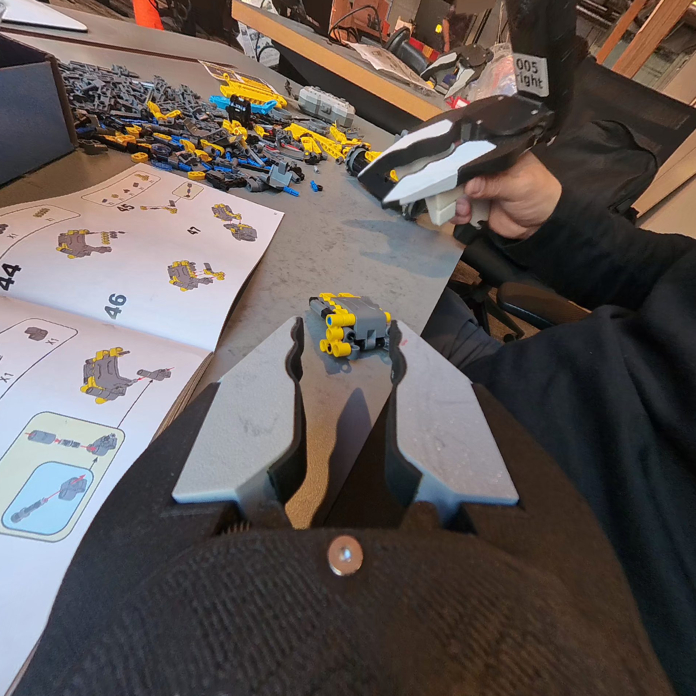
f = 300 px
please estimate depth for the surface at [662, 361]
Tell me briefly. Roughly 16.9 cm.
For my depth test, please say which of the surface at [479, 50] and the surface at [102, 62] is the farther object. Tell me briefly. Looks like the surface at [479, 50].
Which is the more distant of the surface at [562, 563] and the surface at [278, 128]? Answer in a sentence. It's the surface at [278, 128].
